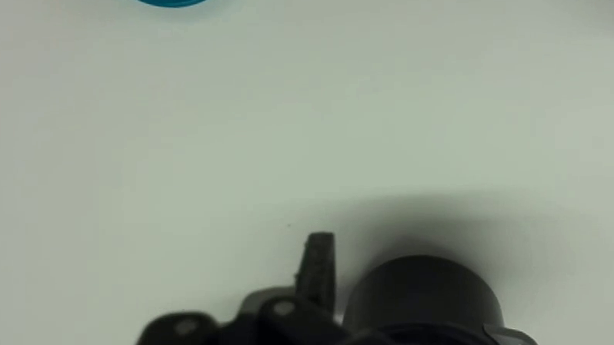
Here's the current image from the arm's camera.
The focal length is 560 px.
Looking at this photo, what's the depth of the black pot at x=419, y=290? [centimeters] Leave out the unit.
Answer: 33.3
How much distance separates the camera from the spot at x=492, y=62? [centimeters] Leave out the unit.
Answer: 32.1
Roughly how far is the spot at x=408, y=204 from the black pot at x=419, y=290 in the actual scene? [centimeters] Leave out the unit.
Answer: 6.2
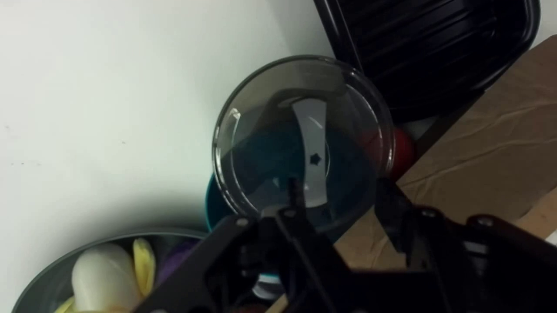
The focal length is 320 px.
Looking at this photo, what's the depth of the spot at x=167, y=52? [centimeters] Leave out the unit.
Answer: 23.9
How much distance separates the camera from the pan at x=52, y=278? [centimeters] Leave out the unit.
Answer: 25.7
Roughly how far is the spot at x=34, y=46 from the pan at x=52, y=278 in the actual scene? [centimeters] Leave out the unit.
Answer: 17.9
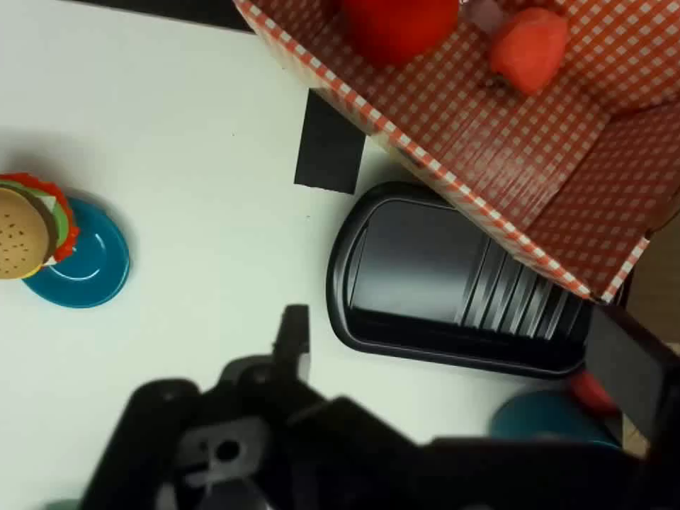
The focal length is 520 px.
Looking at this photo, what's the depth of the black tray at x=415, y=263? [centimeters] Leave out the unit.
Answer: 44.6
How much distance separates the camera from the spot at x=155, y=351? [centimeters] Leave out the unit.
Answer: 48.0
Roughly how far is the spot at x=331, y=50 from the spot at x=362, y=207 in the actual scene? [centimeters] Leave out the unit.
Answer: 11.8
